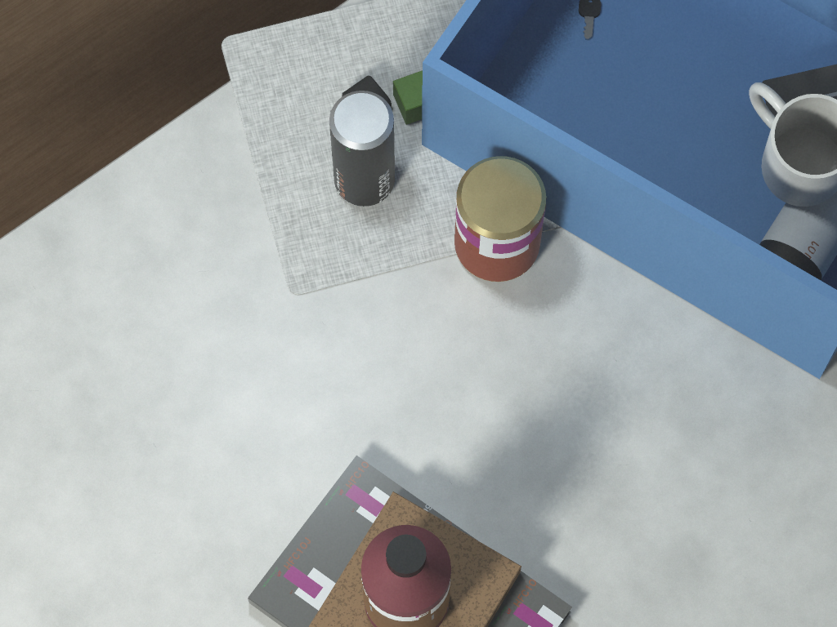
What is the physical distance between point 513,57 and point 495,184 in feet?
0.651

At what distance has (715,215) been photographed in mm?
2089

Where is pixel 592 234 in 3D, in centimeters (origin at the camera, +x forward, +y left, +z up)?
(206.2, -14.9, 6.7)

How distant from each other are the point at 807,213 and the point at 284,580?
534mm

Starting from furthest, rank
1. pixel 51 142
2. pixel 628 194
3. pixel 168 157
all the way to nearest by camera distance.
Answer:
1. pixel 51 142
2. pixel 168 157
3. pixel 628 194

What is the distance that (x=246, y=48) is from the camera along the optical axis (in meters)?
2.144

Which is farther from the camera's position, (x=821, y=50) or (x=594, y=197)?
(x=821, y=50)

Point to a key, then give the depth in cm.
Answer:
[589,15], 214.8 cm

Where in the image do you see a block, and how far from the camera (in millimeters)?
[409,96], 2095 millimeters

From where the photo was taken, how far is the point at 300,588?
6.451ft

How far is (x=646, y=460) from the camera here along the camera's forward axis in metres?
2.022

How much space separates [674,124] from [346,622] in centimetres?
53.5

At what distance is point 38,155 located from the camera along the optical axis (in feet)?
9.465

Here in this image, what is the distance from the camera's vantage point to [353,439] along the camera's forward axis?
202.8 cm

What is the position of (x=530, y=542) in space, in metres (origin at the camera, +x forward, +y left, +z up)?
(1.999, -0.093, -0.190)

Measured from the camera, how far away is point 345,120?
77.76 inches

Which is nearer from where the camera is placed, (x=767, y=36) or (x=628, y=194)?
(x=628, y=194)

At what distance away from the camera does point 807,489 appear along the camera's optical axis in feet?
6.608

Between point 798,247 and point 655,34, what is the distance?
0.257m
